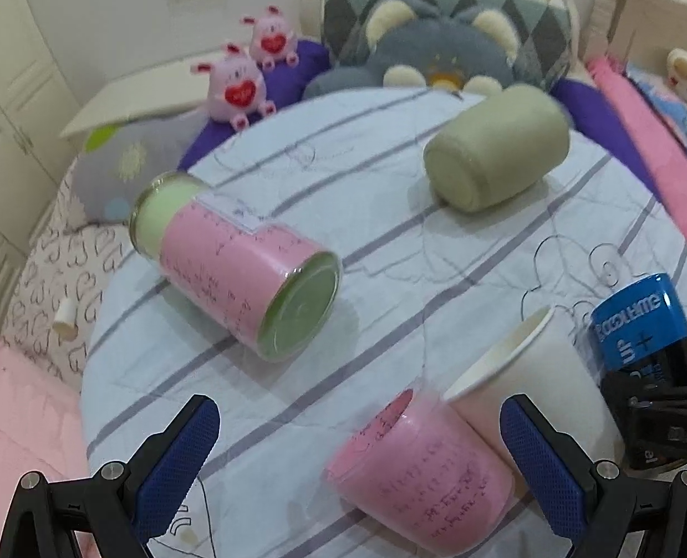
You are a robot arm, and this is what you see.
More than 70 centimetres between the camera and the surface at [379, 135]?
no

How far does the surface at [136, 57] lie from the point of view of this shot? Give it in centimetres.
103.7 centimetres

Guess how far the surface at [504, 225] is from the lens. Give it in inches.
9.2 inches

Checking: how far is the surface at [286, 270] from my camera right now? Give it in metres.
0.153 metres

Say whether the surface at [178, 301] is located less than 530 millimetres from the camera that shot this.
yes

